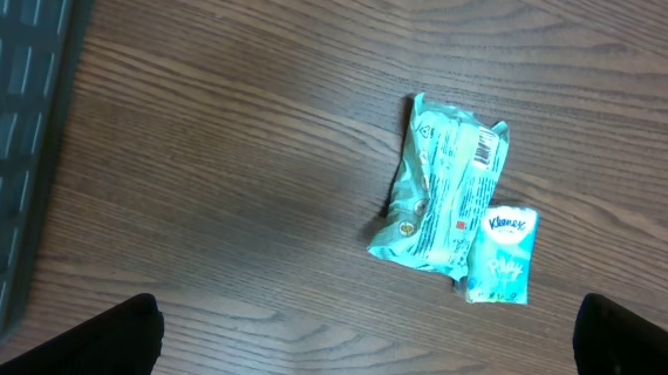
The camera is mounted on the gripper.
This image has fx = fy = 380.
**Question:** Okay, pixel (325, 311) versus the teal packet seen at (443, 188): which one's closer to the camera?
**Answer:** teal packet seen at (443, 188)

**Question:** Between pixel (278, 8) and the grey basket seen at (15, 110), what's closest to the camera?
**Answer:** grey basket seen at (15, 110)

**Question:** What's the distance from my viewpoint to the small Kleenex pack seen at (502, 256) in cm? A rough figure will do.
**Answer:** 27

